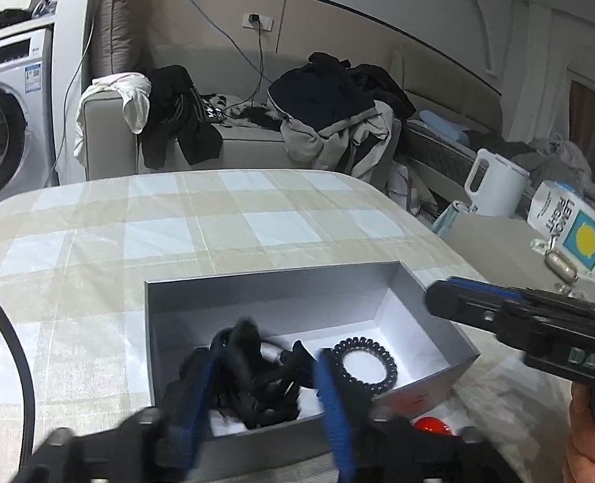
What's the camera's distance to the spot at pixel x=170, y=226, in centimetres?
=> I'd estimate 32.4 centimetres.
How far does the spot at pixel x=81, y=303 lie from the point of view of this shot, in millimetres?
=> Roughly 203 millimetres.
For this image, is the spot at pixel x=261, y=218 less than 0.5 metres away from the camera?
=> yep
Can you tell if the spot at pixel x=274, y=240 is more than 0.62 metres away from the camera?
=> nope
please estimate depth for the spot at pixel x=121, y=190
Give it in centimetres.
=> 38.3 centimetres from the camera.
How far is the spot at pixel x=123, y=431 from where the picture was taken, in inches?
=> Its depth is about 2.3 inches.
